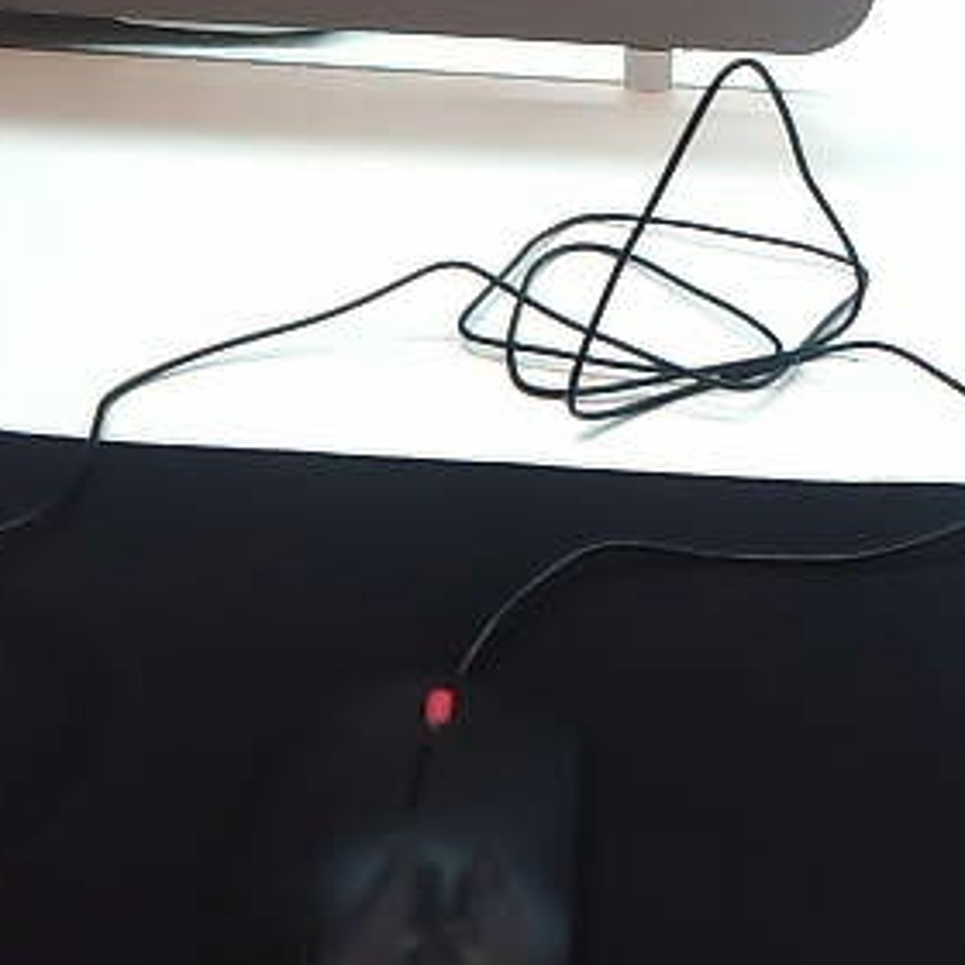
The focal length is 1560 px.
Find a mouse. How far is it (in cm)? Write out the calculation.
Pixel: (439, 773)
Edges: (246, 816), (576, 837)
Apparent size = √((576 − 246)² + (837 − 816)²) = 331 px
True size ≈ 6.0 cm
Depth = focal length × true size / apparent size = 1560 × 6.0 / 331 = 28.3 cm
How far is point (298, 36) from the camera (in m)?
0.792
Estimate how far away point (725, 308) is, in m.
0.532
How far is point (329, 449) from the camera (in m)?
0.446
